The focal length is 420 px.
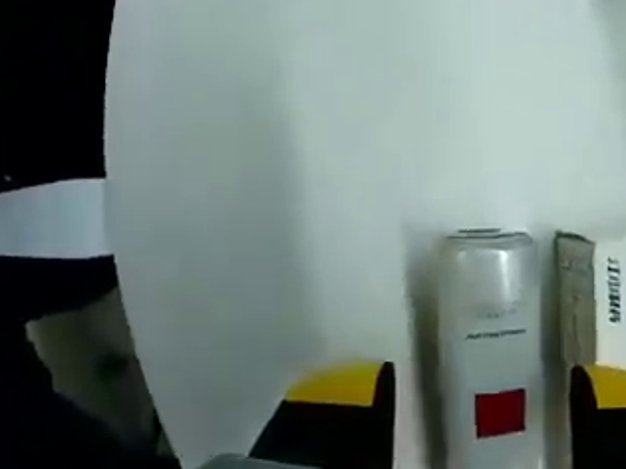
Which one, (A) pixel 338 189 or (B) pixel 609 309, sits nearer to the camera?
(B) pixel 609 309

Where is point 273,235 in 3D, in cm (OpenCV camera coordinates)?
(-1.4, 0.1, 14.3)

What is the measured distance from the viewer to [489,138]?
0.13m

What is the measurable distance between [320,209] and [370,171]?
2.1cm

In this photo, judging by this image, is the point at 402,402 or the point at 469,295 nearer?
the point at 469,295

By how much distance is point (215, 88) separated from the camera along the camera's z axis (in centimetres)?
14.3

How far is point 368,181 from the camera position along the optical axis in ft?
0.45

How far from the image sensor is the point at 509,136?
0.414ft

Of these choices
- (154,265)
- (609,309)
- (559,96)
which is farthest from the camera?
(154,265)

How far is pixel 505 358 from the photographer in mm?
107

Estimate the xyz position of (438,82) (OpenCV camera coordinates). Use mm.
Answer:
(40, -51, 129)

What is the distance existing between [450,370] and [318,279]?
5.2cm

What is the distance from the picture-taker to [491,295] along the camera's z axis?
0.11m

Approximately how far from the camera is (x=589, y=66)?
0.12m

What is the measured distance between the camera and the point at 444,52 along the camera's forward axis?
128 millimetres

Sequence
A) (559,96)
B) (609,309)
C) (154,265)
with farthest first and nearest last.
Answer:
1. (154,265)
2. (559,96)
3. (609,309)

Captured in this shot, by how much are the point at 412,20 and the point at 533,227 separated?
0.09 m

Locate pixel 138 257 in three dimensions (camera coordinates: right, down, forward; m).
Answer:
(-0.069, 0.010, 0.153)

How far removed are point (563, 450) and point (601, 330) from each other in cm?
6.4

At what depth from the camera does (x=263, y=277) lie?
0.473ft

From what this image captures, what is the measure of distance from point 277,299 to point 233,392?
4.3 centimetres

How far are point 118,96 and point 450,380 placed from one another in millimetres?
157
